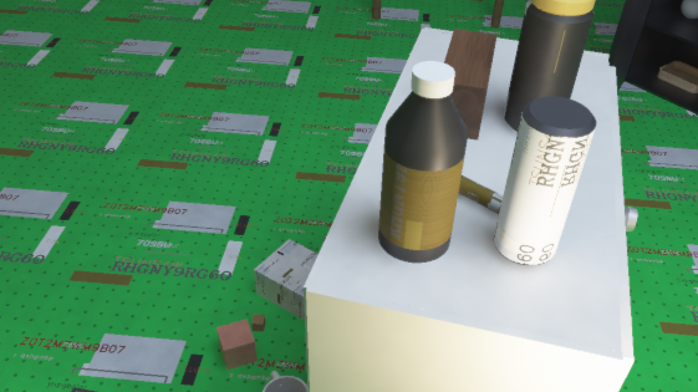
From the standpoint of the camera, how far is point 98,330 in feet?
3.597

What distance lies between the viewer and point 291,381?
905 millimetres

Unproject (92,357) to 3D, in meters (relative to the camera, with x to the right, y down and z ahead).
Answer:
(-0.418, 0.265, 1.052)

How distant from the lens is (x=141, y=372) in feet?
3.379

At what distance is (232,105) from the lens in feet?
5.492

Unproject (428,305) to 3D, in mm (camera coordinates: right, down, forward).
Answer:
(62, 85, 498)

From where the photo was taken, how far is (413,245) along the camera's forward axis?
1.713ft

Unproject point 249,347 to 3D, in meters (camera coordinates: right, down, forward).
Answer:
(-0.159, 0.243, 1.023)

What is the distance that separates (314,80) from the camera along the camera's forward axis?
178.4 centimetres

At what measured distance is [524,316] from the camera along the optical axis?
49.0cm

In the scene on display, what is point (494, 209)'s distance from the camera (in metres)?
0.580

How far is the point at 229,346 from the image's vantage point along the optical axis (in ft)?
3.318
